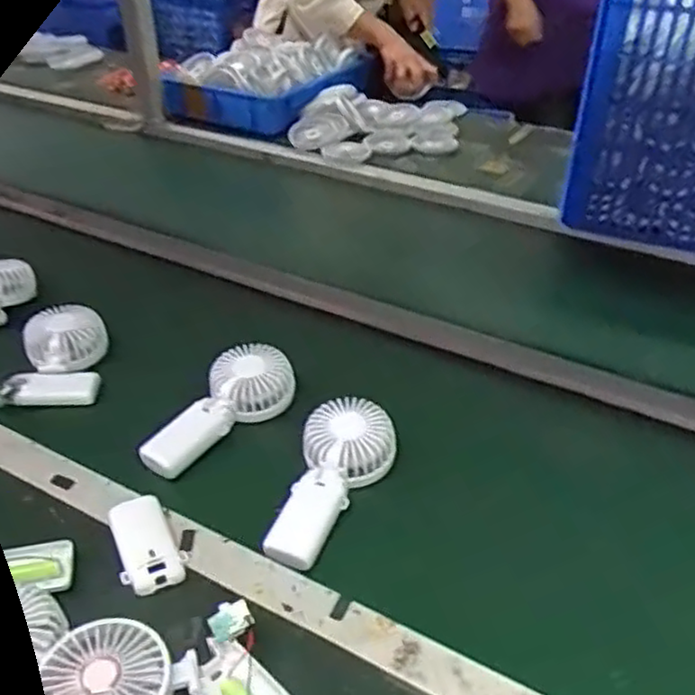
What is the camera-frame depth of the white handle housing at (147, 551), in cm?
61.8
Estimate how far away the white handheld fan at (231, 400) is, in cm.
75.1
